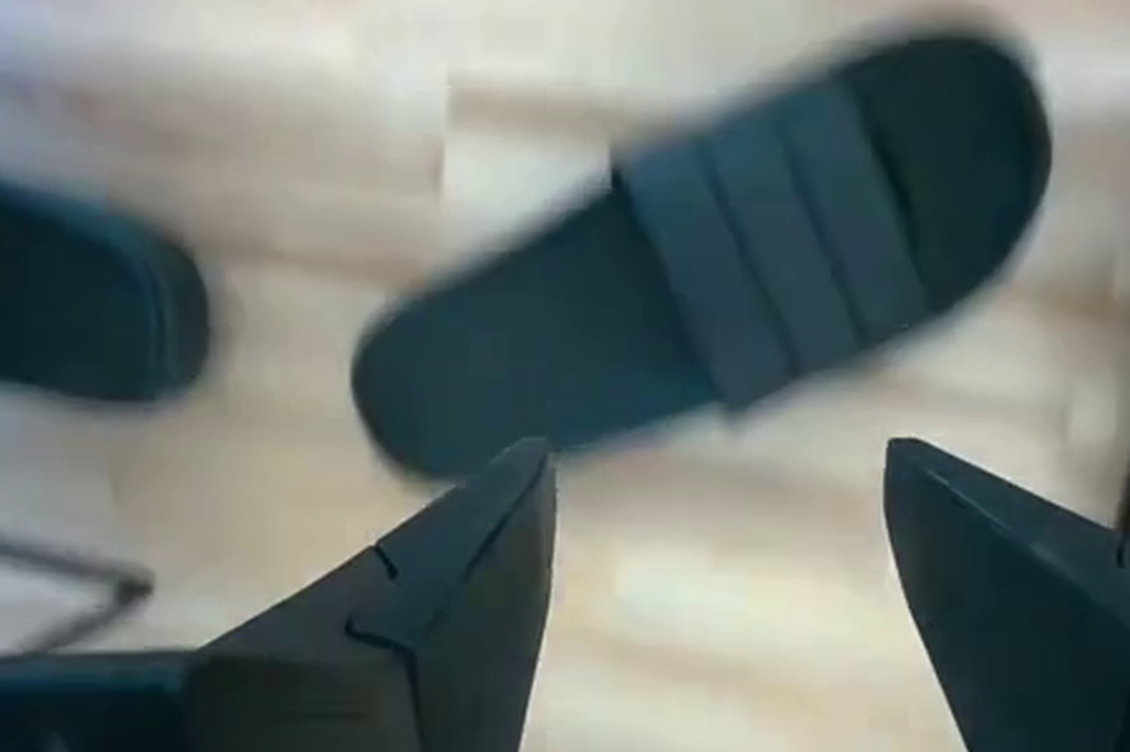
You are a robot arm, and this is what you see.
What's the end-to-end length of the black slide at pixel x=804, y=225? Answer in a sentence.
In the real world, the longest dimension of the black slide at pixel x=804, y=225 is about 10.5 inches.
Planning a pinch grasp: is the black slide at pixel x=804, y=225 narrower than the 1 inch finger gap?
no
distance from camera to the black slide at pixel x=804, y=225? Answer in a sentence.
The black slide at pixel x=804, y=225 is at a depth of 9.9 inches.
